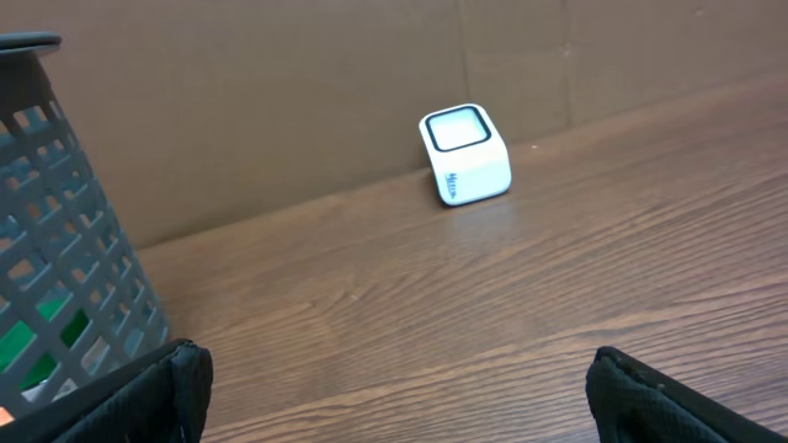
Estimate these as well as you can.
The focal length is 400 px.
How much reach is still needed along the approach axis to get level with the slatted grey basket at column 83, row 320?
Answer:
128 mm ahead.
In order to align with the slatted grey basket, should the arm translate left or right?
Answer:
Confirmed: left.
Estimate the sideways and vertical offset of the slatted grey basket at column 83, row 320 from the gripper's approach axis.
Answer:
Move the gripper 199 mm left and 95 mm down.
